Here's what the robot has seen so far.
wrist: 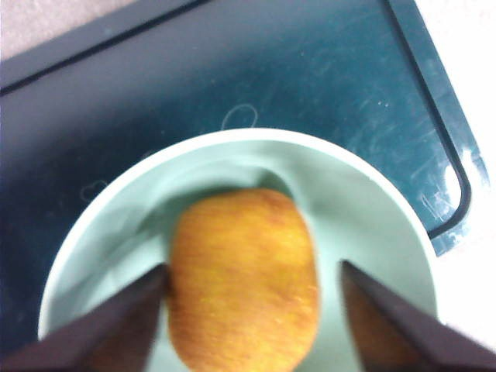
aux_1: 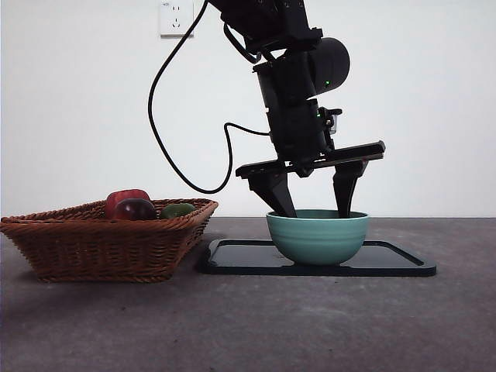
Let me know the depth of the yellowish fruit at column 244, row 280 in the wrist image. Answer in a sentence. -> That's 4.6 inches.
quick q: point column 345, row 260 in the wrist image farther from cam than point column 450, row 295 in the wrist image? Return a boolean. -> False
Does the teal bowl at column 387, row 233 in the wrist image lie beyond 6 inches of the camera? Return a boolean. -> False
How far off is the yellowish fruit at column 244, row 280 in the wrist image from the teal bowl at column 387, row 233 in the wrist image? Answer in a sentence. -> They're about 2.1 inches apart.
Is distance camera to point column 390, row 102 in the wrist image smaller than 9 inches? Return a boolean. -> True
